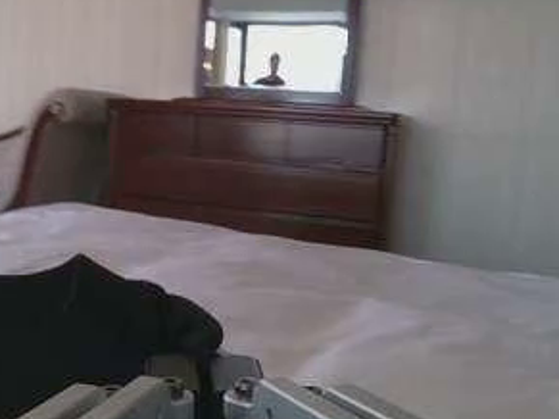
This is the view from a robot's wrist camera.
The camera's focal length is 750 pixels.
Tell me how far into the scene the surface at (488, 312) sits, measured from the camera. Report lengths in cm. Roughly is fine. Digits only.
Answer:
90
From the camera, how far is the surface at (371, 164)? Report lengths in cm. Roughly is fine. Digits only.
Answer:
276
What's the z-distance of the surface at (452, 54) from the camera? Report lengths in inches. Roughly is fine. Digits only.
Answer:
123
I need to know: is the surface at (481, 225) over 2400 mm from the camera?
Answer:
Yep.
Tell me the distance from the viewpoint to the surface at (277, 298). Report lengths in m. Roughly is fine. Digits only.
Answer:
0.86
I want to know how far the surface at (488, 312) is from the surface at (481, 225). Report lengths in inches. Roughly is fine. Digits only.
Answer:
91
